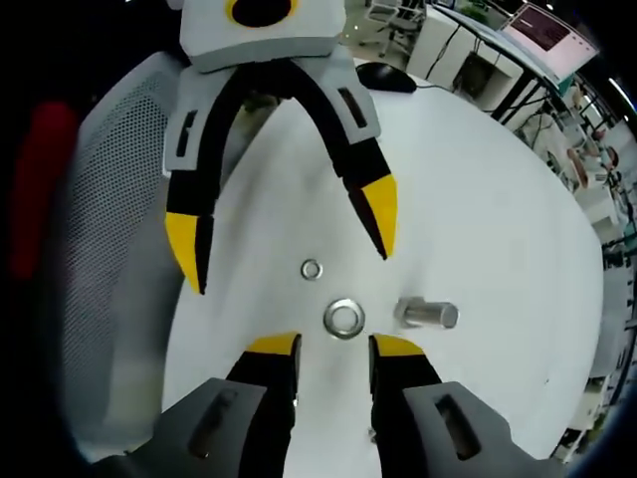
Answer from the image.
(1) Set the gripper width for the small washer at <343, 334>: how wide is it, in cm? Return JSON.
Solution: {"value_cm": 3.6}
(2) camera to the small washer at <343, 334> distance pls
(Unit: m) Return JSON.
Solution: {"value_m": 0.171}
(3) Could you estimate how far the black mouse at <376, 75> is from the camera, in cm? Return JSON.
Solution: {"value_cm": 23.7}
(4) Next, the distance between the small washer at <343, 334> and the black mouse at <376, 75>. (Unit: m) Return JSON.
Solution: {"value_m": 0.344}
